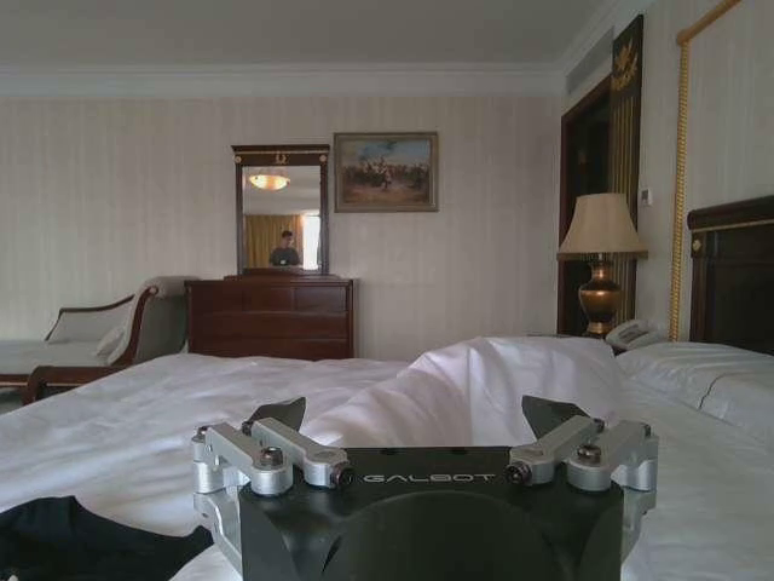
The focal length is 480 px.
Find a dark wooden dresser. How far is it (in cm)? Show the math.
Position in the image: (294, 317)
Edge pixels: (189, 318), (352, 318)
Span in the image = 352 - 189 = 163 px
Real span ~ 111.5 cm
Distance from the camera = focal length * real span / span in the image = 480 * 111.5 / 163 = 328.3 cm
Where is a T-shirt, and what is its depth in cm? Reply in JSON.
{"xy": [283, 257], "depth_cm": 366.7}
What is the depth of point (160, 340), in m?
3.248
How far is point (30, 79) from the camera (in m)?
3.620
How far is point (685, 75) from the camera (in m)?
2.065
